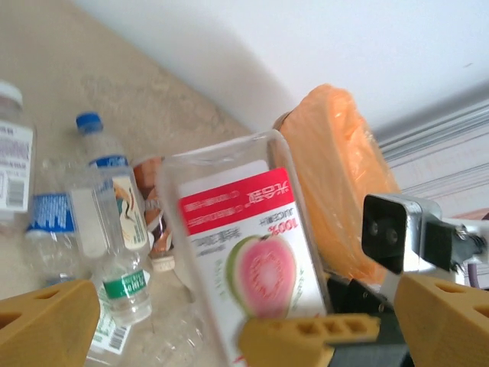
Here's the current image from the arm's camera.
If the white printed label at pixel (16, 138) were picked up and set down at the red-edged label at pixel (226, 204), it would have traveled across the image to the right.
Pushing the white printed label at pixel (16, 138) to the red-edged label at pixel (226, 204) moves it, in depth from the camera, closer
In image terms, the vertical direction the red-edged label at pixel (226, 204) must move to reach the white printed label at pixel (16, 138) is up.
